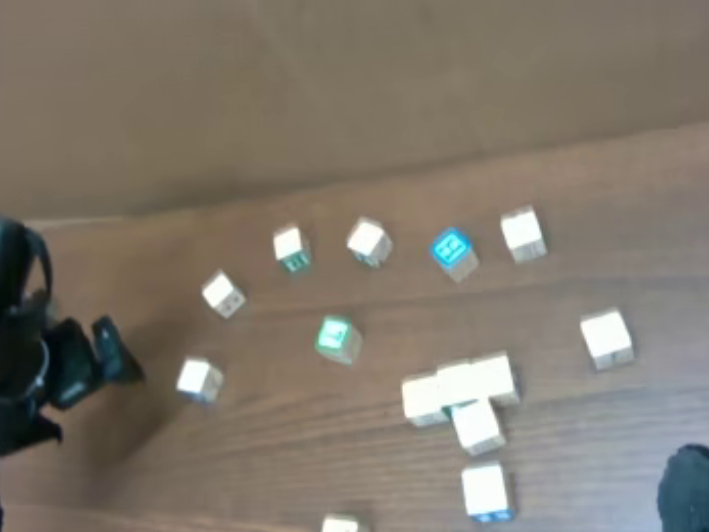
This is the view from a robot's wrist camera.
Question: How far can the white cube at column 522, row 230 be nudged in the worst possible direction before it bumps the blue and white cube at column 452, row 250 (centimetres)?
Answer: 3.0

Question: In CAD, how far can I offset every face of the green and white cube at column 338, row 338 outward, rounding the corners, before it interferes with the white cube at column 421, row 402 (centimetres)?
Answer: 7.6

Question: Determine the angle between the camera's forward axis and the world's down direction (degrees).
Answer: 40

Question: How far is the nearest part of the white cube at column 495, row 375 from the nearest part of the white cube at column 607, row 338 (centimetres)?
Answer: 5.8

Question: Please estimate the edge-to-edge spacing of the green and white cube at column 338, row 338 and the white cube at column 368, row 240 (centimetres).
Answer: 6.6

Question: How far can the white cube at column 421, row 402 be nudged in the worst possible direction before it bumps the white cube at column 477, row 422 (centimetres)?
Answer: 1.3

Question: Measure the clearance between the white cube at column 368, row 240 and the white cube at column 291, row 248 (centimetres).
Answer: 5.2

